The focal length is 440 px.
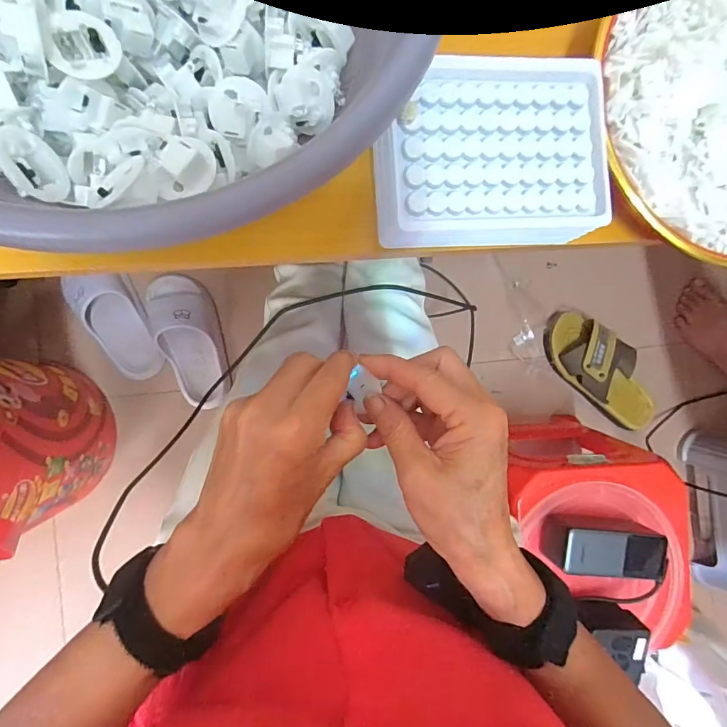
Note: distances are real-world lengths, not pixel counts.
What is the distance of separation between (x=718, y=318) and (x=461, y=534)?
0.905m

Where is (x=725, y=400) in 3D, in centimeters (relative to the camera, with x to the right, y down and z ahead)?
(73.1, 7.4, 88.0)

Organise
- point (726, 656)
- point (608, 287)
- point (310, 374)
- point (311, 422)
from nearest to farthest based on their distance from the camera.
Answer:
point (311, 422)
point (310, 374)
point (726, 656)
point (608, 287)

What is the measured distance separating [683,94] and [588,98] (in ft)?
0.232

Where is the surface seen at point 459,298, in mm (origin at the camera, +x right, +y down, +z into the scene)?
(178, -120, 807)

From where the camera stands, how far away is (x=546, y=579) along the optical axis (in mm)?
242

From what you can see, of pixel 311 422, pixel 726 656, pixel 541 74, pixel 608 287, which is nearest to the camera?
pixel 311 422

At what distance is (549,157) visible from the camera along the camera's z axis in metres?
0.260

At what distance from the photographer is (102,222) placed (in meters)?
0.152

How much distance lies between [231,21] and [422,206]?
0.138 m

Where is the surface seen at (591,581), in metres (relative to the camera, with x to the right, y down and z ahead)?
(0.299, 0.286, 0.569)

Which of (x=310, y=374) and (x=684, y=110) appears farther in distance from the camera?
(x=684, y=110)

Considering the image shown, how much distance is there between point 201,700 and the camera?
24.9cm

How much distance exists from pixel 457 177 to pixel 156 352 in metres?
0.627

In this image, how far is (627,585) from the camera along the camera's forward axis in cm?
55.9

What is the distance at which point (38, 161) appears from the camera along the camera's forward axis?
0.202 metres

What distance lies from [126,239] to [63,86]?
11.1 cm

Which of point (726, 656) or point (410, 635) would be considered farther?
point (726, 656)

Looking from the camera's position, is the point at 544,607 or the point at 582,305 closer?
the point at 544,607

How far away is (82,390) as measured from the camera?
67.3cm

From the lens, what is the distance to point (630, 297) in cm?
83.6

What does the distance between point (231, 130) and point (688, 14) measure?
298mm

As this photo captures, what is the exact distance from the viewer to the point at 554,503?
0.542 metres
